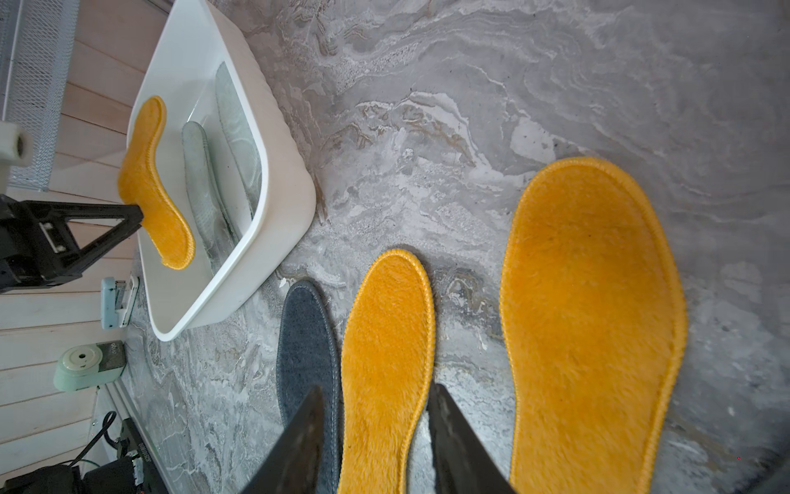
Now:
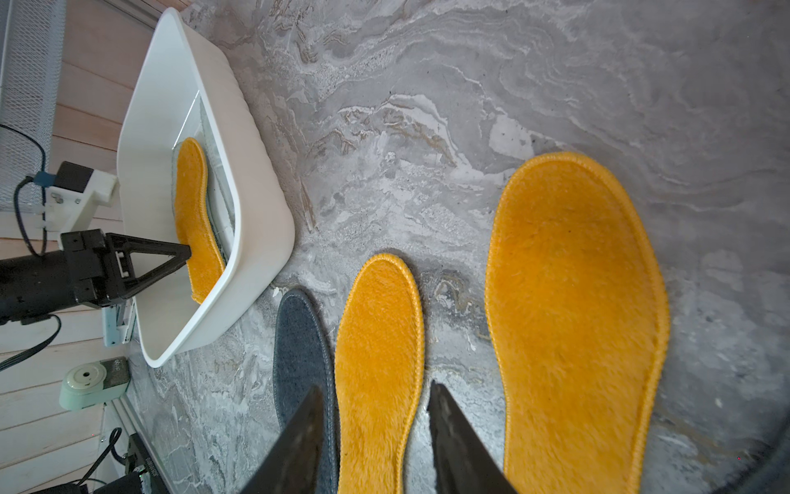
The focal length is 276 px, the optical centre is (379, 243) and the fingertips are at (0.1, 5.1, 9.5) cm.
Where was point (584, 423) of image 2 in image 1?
[596, 425]
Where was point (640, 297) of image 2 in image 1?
[658, 303]
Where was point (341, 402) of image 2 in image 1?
[346, 395]
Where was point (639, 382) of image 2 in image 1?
[654, 387]
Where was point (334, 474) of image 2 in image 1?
[335, 466]
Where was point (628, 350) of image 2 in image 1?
[644, 355]
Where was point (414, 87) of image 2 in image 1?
[436, 85]
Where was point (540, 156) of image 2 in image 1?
[563, 160]
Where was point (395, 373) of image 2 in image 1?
[404, 368]
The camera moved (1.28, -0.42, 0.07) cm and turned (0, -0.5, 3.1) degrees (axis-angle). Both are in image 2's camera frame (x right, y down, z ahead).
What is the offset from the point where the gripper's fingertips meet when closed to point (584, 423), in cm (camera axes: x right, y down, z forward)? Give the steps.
Same point in image 1: (596, 425)
Lens distortion: small
With the camera's turn undone = (596, 425) rotated by (0, 0.5, -3.1) degrees = (610, 414)
Parallax in x = 610 - 584 = 26 px
Pixels from centre = 610 - 379 = 231 px
Depth = (focal length * move right - pixels from centre * move ahead) / parallax = (276 * 1.28 - 231 * 0.07) / 26 = (353.28 - 16.17) / 26 = 337.11 / 26 = 13.0 cm
Right of the camera ~ 9.7 cm
Down from the camera ~ 7.9 cm
Offset = (right, down, depth) - fingertips = (9.7, 7.9, 13.0) - (0.1, 5.1, 9.5) = (9.6, 2.8, 3.5) cm
Between the fingers? no
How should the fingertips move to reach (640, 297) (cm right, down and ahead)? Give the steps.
Same point in image 1: (658, 303)
Lens distortion: small
With the camera's turn undone = (658, 303) rotated by (0, 0.5, -3.1) degrees = (666, 288)
Parallax in x = 666 - 640 = 26 px
Pixels from centre = 666 - 379 = 287 px
Depth = (focal length * move right - pixels from centre * move ahead) / parallax = (276 * 1.28 - 287 * 0.07) / 26 = (353.28 - 20.09) / 26 = 333.19 / 26 = 12.8 cm
Right of the camera ~ 12.2 cm
Down from the camera ~ 2.3 cm
Offset = (right, down, depth) - fingertips = (12.2, 2.3, 12.8) - (0.1, 5.1, 9.5) = (12.1, -2.8, 3.3) cm
Between the fingers? no
